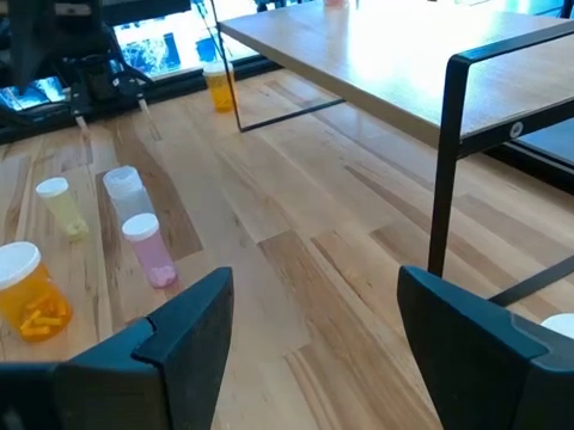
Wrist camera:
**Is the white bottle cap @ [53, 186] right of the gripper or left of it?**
Left

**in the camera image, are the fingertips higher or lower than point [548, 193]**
Lower

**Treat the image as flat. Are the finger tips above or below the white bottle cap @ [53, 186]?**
Below

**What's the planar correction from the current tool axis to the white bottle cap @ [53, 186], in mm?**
Left 231 millimetres / down 45 millimetres

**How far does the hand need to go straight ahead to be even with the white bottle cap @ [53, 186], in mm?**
255 millimetres

